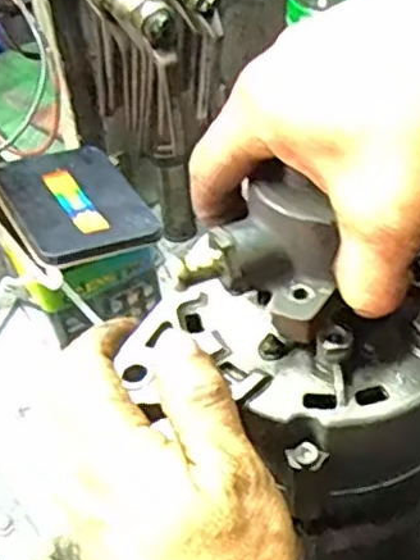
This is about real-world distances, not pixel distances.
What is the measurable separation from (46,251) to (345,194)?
1.118 ft

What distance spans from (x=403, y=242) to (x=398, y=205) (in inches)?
0.52

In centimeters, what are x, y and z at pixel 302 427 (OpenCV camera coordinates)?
(3.6, 5.7, 30.6)

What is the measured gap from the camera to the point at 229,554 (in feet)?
0.892

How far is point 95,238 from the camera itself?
0.576 meters

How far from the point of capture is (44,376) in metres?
0.643

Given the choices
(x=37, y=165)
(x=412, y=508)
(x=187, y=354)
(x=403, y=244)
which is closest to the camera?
(x=403, y=244)

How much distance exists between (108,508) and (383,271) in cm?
12.9

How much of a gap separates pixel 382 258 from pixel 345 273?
0.018 metres

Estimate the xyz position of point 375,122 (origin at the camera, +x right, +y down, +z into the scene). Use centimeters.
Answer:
(5.0, -4.7, 23.6)

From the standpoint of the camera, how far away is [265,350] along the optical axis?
32.1 centimetres

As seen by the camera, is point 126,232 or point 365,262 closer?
point 365,262

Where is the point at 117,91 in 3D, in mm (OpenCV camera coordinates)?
(-74, -150, 648)

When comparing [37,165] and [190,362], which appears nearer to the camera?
[190,362]

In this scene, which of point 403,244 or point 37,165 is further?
point 37,165

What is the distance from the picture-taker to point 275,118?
10.20 inches

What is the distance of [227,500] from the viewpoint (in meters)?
0.276

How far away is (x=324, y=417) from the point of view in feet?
0.983

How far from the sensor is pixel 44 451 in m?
0.594

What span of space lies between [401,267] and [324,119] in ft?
0.176

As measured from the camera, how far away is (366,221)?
0.250 metres

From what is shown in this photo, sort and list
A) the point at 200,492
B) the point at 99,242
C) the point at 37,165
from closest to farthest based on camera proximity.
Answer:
the point at 200,492
the point at 99,242
the point at 37,165

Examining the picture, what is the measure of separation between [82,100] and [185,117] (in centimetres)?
14.7
